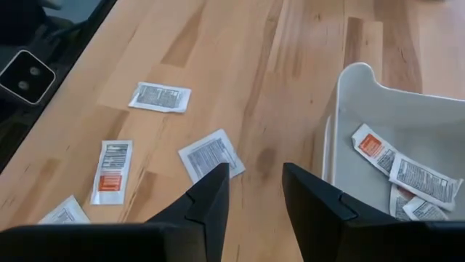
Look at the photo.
Can I get the width of the small white packet at pixel (112, 173)? No need to be exact. Answer: 3 centimetres
Measure longest side of the small white packet at pixel (112, 173). No need to be exact. Answer: 6 centimetres
